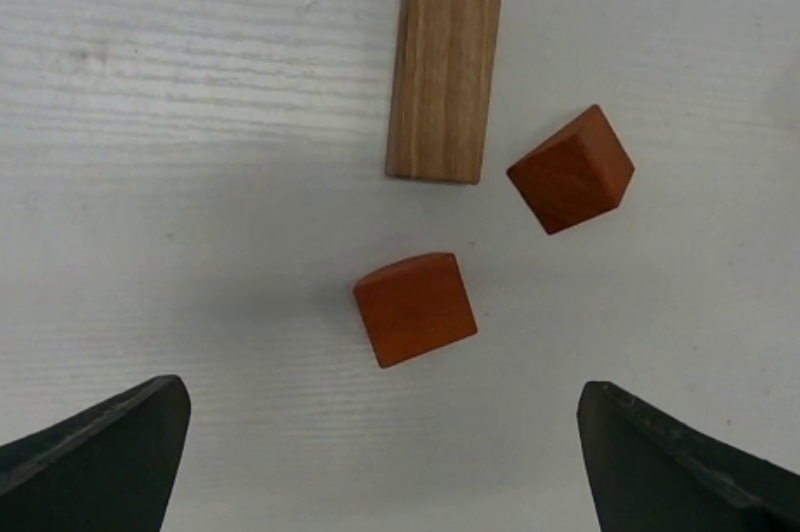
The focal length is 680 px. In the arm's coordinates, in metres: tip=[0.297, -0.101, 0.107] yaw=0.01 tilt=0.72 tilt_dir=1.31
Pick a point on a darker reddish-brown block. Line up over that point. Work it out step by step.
Darker reddish-brown block: pixel (412, 304)
Spot straight below the gripper: (333, 314)
Gap right in the image ≈ 0.024 m
Gap up in the image ≈ 0.006 m
Image right, in the arm's axes = (cos(yaw), sin(yaw)) = (cos(0.01), sin(0.01)) = (1.000, 0.010)
Image up, in the arm's axes = (-sin(yaw), cos(yaw)) = (-0.010, 1.000)
Move = gap right × image right + gap up × image up = 0.024 × (1.000, 0.010) + 0.006 × (-0.010, 1.000) = (0.024, 0.006) m
Goal = tip + move = (0.297, -0.101) + (0.024, 0.006) = (0.321, -0.095) m
Distance to move = √(0.024² + 0.006²) = 0.025 m
Lined up before the move (within 0.02 m)? 0.025 ≥ 0.02, so no
